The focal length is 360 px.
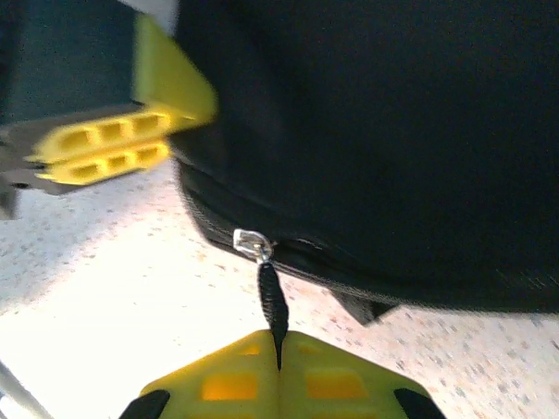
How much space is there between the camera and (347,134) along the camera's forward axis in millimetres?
178

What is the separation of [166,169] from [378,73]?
0.462 feet

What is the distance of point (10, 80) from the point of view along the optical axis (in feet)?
0.32

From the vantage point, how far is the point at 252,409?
0.06 metres

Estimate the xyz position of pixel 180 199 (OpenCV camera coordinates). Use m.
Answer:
(-0.063, -0.006, 0.230)

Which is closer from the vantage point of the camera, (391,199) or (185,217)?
(391,199)

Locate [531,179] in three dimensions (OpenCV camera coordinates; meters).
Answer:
(0.109, -0.013, 0.157)

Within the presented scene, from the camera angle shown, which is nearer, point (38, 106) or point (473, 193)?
point (38, 106)

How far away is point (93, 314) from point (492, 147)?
0.851 feet

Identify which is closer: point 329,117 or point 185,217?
point 329,117

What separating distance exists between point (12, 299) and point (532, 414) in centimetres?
34.1

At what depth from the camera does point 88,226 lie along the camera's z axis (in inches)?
9.97

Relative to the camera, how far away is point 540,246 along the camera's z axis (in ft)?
0.51

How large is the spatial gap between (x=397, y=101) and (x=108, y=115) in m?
0.13

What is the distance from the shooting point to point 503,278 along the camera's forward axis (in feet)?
0.52

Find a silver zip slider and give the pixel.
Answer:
[251, 240]

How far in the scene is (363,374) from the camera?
0.07 metres

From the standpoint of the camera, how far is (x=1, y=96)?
0.330 feet
